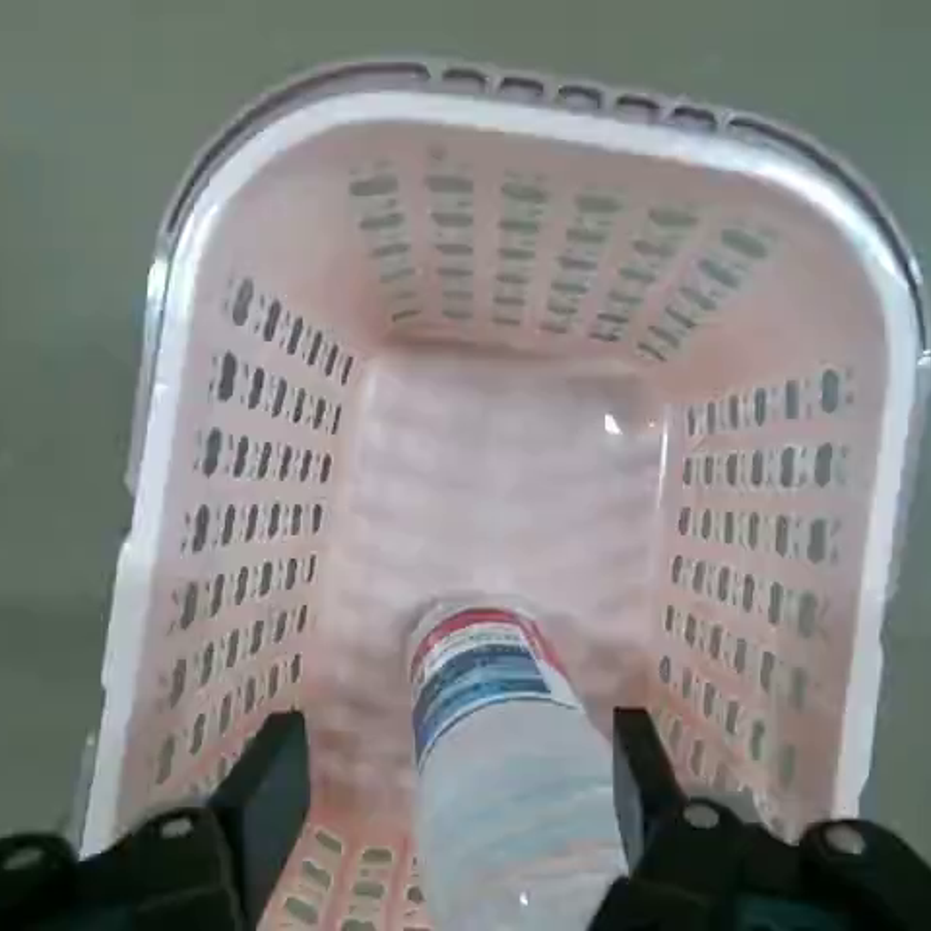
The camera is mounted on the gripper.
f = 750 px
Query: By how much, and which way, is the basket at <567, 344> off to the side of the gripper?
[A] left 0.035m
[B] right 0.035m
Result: [B]
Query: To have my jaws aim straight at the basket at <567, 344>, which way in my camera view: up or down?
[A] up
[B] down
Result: [A]
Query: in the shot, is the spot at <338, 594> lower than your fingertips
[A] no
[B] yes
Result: [A]
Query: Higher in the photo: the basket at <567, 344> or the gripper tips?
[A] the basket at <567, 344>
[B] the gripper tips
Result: [A]
